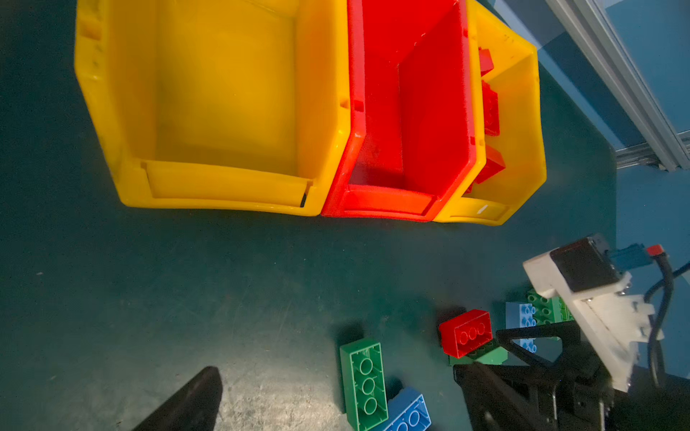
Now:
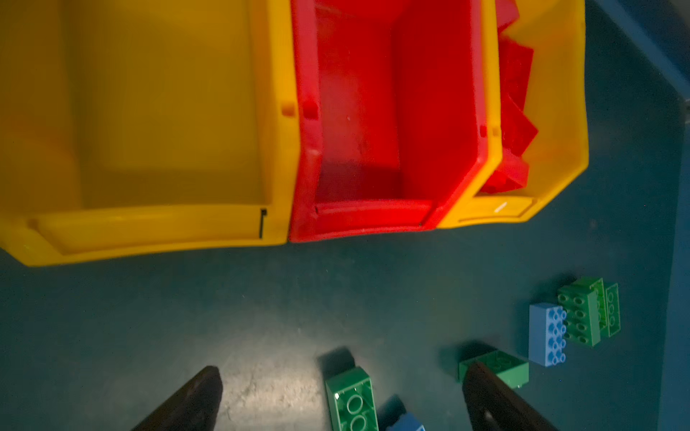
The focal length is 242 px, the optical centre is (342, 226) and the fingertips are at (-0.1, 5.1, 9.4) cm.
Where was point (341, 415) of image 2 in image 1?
[354, 375]
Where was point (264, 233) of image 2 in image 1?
[306, 203]
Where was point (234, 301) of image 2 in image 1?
[267, 267]
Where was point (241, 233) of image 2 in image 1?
[288, 200]
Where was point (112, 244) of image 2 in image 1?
[191, 192]
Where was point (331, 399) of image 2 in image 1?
[345, 361]
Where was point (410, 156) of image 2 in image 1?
[413, 162]
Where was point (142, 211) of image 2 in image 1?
[220, 167]
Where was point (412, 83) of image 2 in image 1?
[416, 107]
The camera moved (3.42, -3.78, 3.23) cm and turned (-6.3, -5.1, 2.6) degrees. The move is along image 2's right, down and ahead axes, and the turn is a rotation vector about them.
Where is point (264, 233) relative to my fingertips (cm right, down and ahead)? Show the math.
Match in image 1: (306, 203)
Lens distortion: small
Without the rotation = (306, 203) rotated by (6.3, 5.1, -2.6) degrees = (326, 177)
Disparity in x = 326 - 264 = 62 px
Pixels from centre = 326 - 342 = -16 px
Depth = (focal length * move right - pixels from centre * move ahead) / disparity = (242 * 3.42 - (-16) * 3.23) / 62 = (827.64 - (-51.68)) / 62 = 879.32 / 62 = 14.2 cm
Right of the camera = (x - centre x) * depth / focal length = (264 - 342) * 14.2 / 242 = -4.6 cm
Down from the camera = (y - centre y) * depth / focal length = (233 - 226) * 14.2 / 242 = 0.4 cm
Offset = (right, down, depth) - fingertips = (-4.6, 0.4, 14.2) - (-0.1, 5.1, 9.4) = (-4.5, -4.7, 4.8) cm
If I closed now, would that point be between the fingertips? no
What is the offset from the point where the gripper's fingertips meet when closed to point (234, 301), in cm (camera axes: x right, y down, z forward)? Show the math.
Match in image 1: (267, 267)
Lens distortion: small
Without the rotation = (267, 267) rotated by (6.3, 5.1, -2.6) degrees = (292, 242)
Disparity in y = 242 - 301 = -59 px
Pixels from centre = 242 - 226 = 16 px
Depth = (focal length * move down - pixels from centre * move ahead) / disparity = (242 * (-3.78) - 16 * 3.23) / (-59) = (-914.76 - 51.68) / (-59) = -966.44 / (-59) = 16.4 cm
Right of the camera ~ -7.3 cm
Down from the camera ~ 4.7 cm
Offset = (right, down, depth) - fingertips = (-7.3, 4.7, 16.4) - (-0.1, 5.1, 9.4) = (-7.2, -0.4, 7.0) cm
If I closed now, would that point be between the fingertips? no
